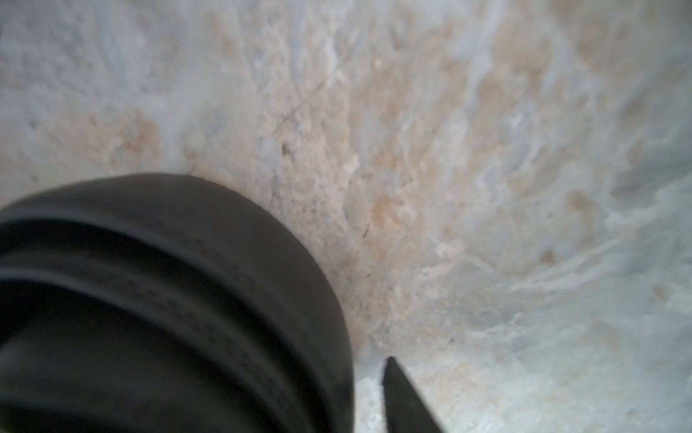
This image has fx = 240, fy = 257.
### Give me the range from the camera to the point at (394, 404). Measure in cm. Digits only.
7.4

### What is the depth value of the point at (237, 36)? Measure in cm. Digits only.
6.9

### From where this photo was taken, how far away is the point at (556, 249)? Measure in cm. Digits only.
8.3

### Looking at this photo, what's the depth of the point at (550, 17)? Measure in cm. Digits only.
6.2

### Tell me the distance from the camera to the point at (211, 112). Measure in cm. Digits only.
7.6

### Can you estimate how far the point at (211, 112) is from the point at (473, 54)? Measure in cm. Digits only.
7.8

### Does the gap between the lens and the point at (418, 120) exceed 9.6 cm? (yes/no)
no

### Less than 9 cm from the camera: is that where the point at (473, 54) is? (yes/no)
yes

